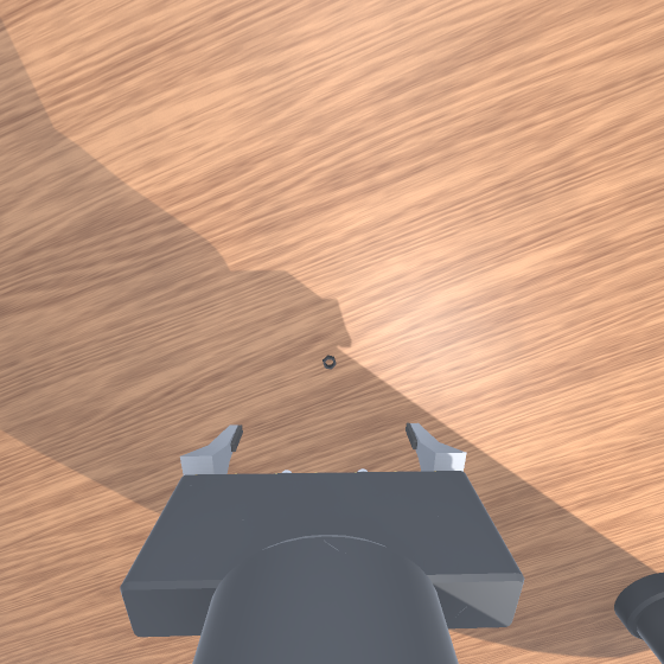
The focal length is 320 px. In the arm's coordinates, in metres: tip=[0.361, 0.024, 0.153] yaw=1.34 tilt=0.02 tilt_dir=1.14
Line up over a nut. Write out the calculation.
Nut: pixel (326, 365)
Going straight down, the gripper lands at: (322, 371)
Gap right in the picture: about 0.003 m
Gap up in the picture: about 0.008 m
Picture right, in the arm's axes = (cos(yaw), sin(yaw)) = (cos(1.34), sin(1.34)) = (0.229, 0.973)
Picture up, in the arm's axes = (-sin(yaw), cos(yaw)) = (-0.973, 0.229)
Move = gap right * picture right + gap up * picture up = 0.003 * (0.229, 0.973) + 0.008 * (-0.973, 0.229) = (-0.007, 0.005) m
Goal = tip + move = (0.361, 0.024) + (-0.007, 0.005) = (0.354, 0.029) m
Distance to move = sqrt((-0.007)^2 + 0.005^2) = 0.009 m
Lined up already (within 0.02 m)? 0.009 < 0.02, so yes
